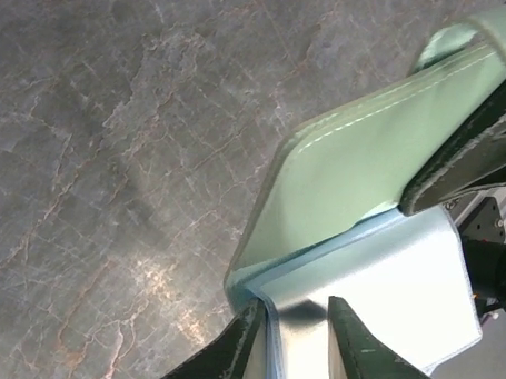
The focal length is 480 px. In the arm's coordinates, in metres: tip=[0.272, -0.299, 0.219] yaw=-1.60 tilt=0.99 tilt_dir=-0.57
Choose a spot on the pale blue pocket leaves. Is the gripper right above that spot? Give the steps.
Pale blue pocket leaves: at (382, 288)
Spot straight below the gripper: (293, 302)
Offset right in the picture ~ 0.032 m
Offset up in the picture ~ 0.002 m
Picture right, in the arm's axes = (cos(yaw), sin(yaw)) = (cos(-1.60), sin(-1.60)) = (-0.029, -1.000)
Picture up, in the arm's axes = (-sin(yaw), cos(yaw)) = (1.000, -0.029)
Move = offset right * picture right + offset up * picture up = 0.032 * (-0.029, -1.000) + 0.002 * (1.000, -0.029) = (0.001, -0.032) m
New position = tip + move = (0.272, -0.299) + (0.001, -0.032) = (0.273, -0.331) m
Distance to move = sqrt(0.001**2 + (-0.032)**2) = 0.032 m
Lined up (within 0.02 m)? 0.032 >= 0.02, so no
